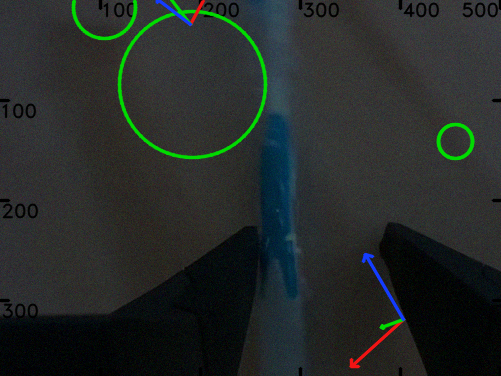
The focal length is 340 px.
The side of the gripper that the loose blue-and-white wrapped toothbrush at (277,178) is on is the left.
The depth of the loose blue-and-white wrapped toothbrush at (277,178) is 10.0 centimetres.
